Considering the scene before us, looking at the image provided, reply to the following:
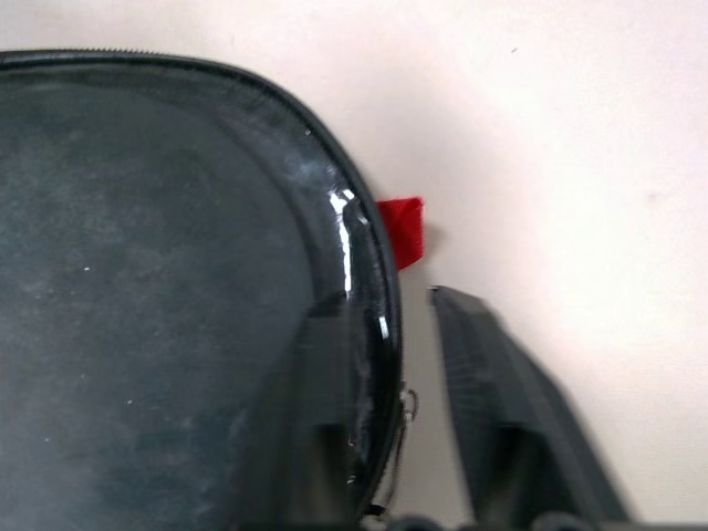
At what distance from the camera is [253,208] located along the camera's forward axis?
0.112 m

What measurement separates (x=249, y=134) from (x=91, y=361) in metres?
0.068

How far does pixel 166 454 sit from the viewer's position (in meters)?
0.095

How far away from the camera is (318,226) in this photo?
10.8cm

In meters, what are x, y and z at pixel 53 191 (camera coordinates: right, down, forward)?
(-0.077, -0.019, 0.112)

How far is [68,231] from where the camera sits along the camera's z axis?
0.109m

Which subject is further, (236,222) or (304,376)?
(236,222)

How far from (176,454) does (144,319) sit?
0.032 metres

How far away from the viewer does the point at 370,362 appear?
3.62 inches

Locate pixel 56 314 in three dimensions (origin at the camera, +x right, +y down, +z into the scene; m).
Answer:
(-0.070, 0.012, 0.104)

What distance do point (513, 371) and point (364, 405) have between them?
3.1cm

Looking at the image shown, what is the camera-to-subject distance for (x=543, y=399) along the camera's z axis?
70 millimetres

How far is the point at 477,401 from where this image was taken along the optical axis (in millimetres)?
71

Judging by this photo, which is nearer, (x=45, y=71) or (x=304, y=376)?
(x=304, y=376)

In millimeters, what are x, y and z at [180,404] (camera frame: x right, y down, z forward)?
(-38, 32, 99)

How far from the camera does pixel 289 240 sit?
0.109 m

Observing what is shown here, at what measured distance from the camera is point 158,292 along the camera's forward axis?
0.107 m

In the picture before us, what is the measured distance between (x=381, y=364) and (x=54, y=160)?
0.100 m

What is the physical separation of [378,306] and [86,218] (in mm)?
78

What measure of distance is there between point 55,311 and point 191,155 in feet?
0.167

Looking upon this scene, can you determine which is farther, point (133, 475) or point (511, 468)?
point (133, 475)
